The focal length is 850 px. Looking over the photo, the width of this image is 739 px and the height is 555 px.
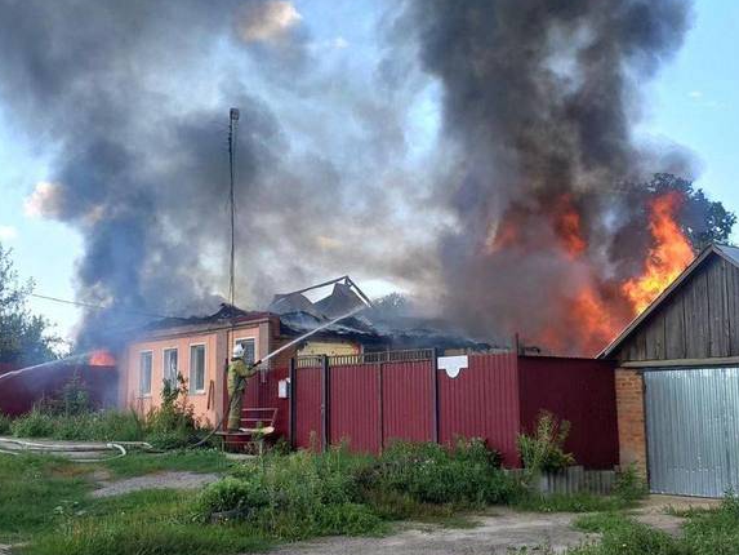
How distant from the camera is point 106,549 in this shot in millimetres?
8178

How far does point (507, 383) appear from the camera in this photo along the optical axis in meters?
13.8

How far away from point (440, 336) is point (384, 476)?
10621 millimetres

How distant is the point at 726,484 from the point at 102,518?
31.2 feet

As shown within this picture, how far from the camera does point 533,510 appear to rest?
12.2 m

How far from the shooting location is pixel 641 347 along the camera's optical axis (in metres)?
15.0

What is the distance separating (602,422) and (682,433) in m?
1.34

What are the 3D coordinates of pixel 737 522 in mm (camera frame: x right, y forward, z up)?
(3997, 9253, -2656)

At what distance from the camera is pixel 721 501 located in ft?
36.1

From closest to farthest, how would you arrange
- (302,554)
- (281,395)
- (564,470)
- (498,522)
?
1. (302,554)
2. (498,522)
3. (564,470)
4. (281,395)

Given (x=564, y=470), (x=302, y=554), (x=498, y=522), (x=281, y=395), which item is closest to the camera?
(x=302, y=554)

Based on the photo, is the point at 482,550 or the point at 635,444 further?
the point at 635,444

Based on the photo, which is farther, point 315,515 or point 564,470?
point 564,470

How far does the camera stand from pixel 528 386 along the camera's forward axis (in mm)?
13850

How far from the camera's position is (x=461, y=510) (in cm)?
1200

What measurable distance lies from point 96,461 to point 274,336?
517 cm

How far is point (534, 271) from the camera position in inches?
944

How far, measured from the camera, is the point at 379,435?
16030mm

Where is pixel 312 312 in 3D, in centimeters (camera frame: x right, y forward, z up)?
(-154, 2302, -96)

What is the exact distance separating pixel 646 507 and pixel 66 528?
8.17m

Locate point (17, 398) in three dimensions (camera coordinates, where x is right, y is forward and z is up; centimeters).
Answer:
(-1059, 2553, -363)

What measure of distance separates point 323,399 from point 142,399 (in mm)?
8310

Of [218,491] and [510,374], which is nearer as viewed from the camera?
[218,491]
